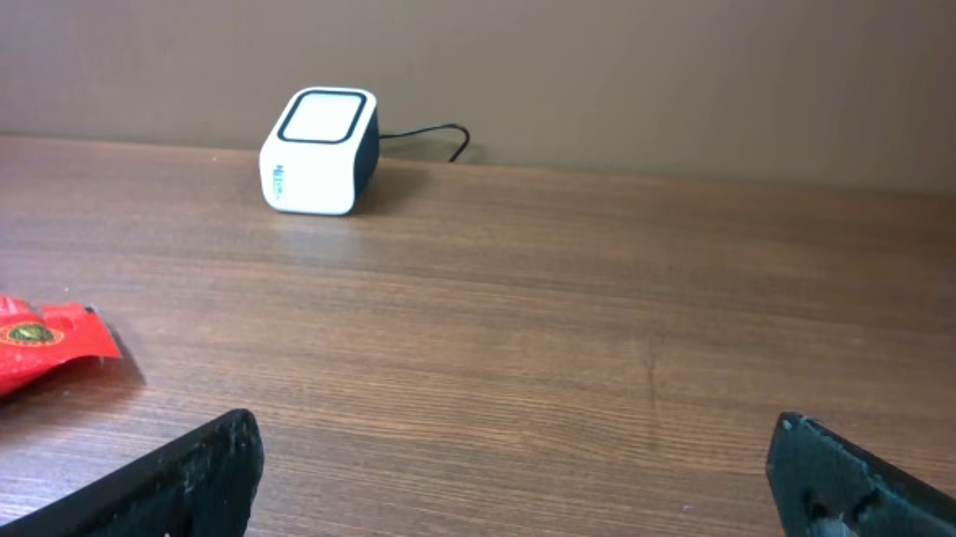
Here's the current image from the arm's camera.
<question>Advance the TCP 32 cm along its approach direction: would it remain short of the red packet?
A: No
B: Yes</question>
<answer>A</answer>
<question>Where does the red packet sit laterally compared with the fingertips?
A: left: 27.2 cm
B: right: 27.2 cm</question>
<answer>A</answer>
